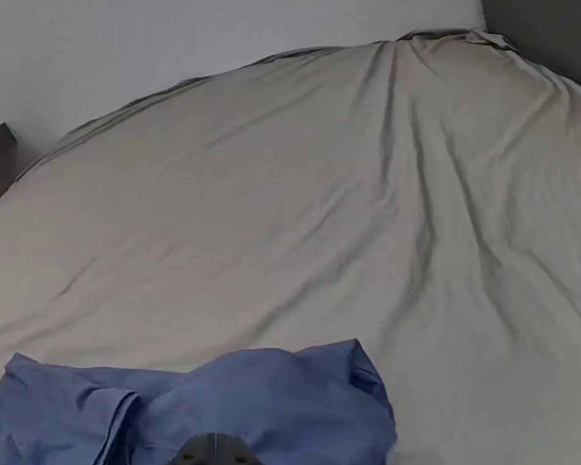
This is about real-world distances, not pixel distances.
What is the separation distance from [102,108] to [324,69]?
105.1 centimetres

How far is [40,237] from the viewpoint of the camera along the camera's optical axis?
2.117 feet

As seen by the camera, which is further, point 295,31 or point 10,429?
point 295,31

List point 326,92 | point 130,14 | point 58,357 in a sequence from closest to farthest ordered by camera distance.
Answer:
point 58,357
point 326,92
point 130,14

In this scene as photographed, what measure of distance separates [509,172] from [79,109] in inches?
67.01

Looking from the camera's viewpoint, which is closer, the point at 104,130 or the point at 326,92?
the point at 326,92

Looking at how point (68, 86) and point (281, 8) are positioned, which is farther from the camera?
point (68, 86)

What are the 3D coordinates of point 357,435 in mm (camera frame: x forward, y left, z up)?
(189, -47, -121)

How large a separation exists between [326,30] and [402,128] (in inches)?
34.04

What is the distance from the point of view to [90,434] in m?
0.225

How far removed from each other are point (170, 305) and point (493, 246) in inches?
14.87

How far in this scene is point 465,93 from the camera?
687 mm

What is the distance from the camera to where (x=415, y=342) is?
0.952 feet

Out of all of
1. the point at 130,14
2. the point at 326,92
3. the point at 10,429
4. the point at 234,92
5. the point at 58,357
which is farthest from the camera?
the point at 130,14

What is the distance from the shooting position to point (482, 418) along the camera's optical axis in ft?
0.738

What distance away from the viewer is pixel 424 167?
0.494 m

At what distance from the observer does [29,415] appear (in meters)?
0.246

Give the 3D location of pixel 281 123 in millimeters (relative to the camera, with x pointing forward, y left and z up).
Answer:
(734, 14, 234)

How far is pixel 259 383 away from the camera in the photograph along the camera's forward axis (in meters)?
0.219

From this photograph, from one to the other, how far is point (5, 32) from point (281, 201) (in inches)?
66.09

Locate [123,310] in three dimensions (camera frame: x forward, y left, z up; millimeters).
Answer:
(395, 209, -95)

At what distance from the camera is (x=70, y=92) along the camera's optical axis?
4.448ft

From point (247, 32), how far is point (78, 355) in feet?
4.257
